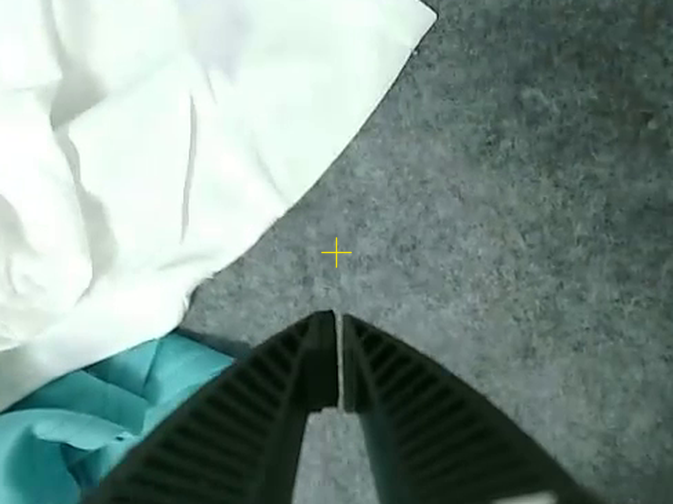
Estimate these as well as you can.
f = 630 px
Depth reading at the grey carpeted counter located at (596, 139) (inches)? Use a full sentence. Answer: The depth of the grey carpeted counter located at (596, 139) is 9 inches.
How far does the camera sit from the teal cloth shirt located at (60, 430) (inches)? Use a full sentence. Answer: Looking through the camera, the teal cloth shirt located at (60, 430) is about 8 inches away.
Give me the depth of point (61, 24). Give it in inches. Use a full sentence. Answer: The distance between the lens and point (61, 24) is 9 inches.
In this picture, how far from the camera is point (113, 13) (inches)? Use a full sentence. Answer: The image puts point (113, 13) at a depth of 9 inches.
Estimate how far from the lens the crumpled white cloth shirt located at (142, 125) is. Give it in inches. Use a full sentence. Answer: The range from the camera to the crumpled white cloth shirt located at (142, 125) is 9 inches.
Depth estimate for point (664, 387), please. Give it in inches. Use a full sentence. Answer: The camera sees point (664, 387) at a depth of 10 inches.
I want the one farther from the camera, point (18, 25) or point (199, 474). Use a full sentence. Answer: Between point (18, 25) and point (199, 474), the greater distance from the camera belongs to point (18, 25).
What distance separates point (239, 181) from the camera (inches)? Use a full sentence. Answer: The distance from the camera to point (239, 181) comes out to 9 inches.
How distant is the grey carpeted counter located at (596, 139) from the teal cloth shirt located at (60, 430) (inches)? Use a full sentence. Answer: Taking depth into account, the teal cloth shirt located at (60, 430) and the grey carpeted counter located at (596, 139) are 8 inches apart.
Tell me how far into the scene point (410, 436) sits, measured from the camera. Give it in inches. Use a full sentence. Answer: The estimated depth of point (410, 436) from the camera is 4 inches.
